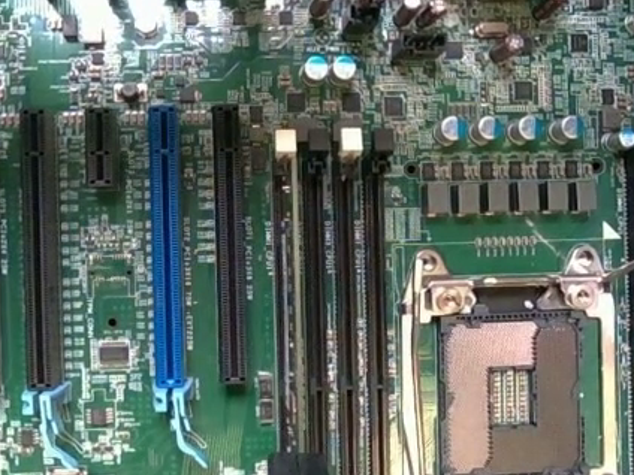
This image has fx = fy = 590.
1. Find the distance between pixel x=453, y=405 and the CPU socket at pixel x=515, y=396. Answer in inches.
Around 0.9 inches.
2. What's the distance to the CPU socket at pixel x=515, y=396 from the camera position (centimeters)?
Around 21.1 centimeters.
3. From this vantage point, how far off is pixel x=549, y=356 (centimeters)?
Around 21.2 centimeters.
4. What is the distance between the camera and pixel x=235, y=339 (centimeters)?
Around 19.3 centimeters.
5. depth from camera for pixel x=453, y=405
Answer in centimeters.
Around 20.7 centimeters.
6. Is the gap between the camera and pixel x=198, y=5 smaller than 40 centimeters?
Yes.
